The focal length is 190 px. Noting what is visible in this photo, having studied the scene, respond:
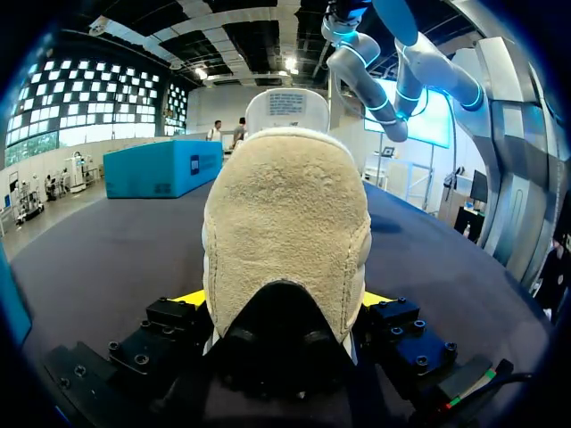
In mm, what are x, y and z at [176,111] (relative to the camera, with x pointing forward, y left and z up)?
(5265, 3952, 3941)

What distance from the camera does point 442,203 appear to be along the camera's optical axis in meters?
2.238

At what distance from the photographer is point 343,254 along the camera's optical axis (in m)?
0.067

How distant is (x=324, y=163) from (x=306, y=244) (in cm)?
2.9

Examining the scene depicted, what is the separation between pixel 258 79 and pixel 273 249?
7.446 metres

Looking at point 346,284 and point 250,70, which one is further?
point 250,70

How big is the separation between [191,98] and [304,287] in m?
7.847

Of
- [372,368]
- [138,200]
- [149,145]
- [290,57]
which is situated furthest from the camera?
[290,57]

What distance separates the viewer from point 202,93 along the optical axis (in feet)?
17.775

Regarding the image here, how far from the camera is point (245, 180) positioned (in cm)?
6.4

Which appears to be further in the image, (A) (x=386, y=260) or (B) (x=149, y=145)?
(B) (x=149, y=145)

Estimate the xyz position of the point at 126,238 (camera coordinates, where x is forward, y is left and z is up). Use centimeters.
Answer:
(20.4, 23.1, -2.9)

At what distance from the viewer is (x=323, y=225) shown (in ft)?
0.215

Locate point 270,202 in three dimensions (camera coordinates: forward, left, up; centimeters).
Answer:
(6.4, 0.5, 0.5)

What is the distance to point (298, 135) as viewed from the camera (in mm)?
63

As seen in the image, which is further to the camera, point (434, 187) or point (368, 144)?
point (368, 144)

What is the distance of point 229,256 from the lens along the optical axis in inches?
2.62

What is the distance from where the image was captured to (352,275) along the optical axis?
6.8 cm

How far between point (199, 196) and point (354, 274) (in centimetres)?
42.8

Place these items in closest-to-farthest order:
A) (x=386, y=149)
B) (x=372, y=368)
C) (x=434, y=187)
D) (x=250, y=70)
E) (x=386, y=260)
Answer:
(x=372, y=368) → (x=386, y=260) → (x=434, y=187) → (x=386, y=149) → (x=250, y=70)

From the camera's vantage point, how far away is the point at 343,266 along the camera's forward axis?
6.7cm

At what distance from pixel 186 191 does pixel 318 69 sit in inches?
246.25

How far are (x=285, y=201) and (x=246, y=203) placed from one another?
0.013m
